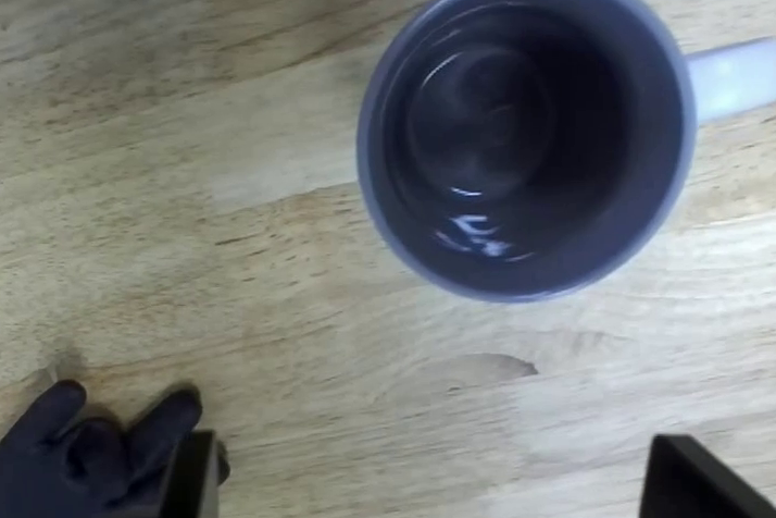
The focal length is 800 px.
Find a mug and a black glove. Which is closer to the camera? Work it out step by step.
Mug: pixel (539, 99), depth ≈ 30.8 cm
Black glove: pixel (61, 472), depth ≈ 38.6 cm
Comparison: 30.8 < 38.6
Answer: mug
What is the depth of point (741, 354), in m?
0.34
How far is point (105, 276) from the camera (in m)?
0.37
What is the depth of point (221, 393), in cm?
38.1
